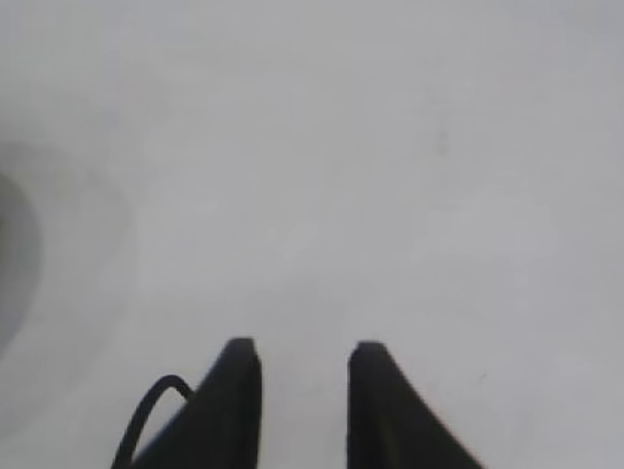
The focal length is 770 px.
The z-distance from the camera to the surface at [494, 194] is 452 millimetres.
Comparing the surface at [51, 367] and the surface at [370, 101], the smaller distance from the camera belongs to the surface at [51, 367].
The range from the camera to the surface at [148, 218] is 470 millimetres.
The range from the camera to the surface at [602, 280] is 408 millimetres.
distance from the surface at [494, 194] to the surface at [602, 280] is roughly 79 millimetres
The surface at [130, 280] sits 442 millimetres from the camera.
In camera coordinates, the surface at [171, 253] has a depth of 451 millimetres.
